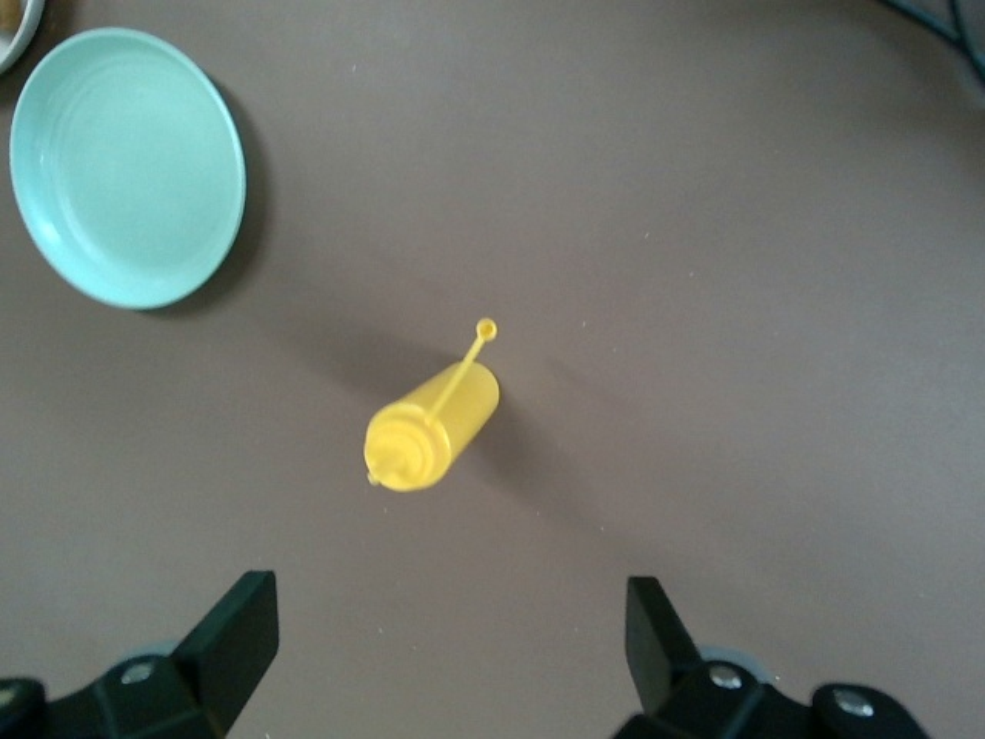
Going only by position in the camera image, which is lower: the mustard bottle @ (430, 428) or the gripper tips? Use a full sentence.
In the camera image, the gripper tips appear lower than the mustard bottle @ (430, 428).

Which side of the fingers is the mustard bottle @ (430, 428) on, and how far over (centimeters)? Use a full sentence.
The left/right displacement of the mustard bottle @ (430, 428) relative to the tool tip is 2 centimeters left.

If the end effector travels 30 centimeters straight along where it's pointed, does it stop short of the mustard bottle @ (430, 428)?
No.

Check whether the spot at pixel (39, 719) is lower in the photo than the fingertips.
Yes.

